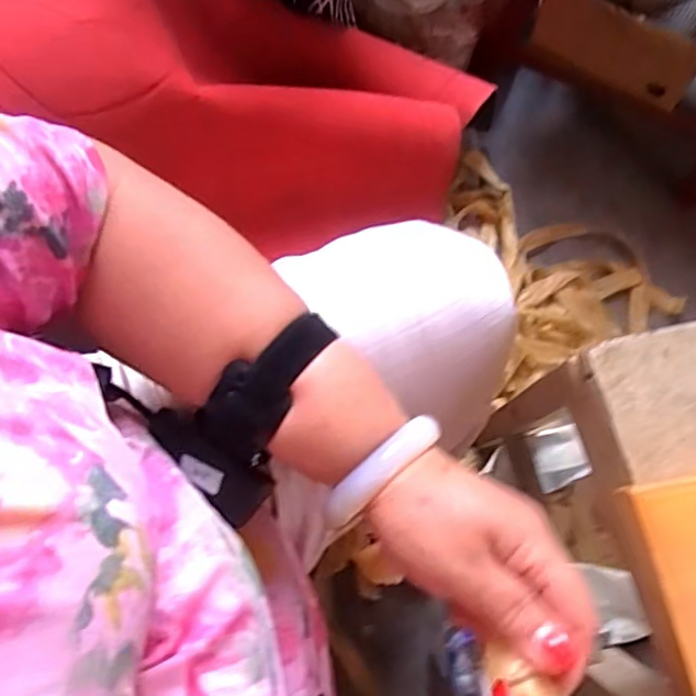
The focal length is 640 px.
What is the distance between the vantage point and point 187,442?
34.6 cm

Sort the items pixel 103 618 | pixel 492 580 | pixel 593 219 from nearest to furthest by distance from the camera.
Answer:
1. pixel 103 618
2. pixel 492 580
3. pixel 593 219

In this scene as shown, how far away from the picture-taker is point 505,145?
903 millimetres

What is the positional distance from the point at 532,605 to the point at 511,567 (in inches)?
0.69

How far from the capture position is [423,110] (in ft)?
2.18

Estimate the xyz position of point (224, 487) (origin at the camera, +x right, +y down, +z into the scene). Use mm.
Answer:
(-62, 67, 344)

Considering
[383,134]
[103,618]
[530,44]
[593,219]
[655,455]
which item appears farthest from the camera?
[593,219]

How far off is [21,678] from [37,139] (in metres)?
0.20

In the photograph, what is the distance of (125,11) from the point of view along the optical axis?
0.59 meters

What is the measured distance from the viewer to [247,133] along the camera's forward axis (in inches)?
24.97

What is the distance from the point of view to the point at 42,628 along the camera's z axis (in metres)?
0.20

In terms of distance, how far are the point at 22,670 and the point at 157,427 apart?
0.544ft

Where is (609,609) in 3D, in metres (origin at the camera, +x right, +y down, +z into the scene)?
(0.239, 0.228, 0.617)

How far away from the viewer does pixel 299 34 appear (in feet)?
2.33

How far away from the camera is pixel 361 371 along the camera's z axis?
32.7 centimetres

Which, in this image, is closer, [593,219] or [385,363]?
[385,363]

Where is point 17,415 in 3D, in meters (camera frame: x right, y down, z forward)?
(-0.106, 0.019, 0.215)

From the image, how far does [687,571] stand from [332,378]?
7.87 inches

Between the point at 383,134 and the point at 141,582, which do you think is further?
the point at 383,134

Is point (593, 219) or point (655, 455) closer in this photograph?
point (655, 455)

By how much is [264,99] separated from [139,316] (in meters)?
0.39

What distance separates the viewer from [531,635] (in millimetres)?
288
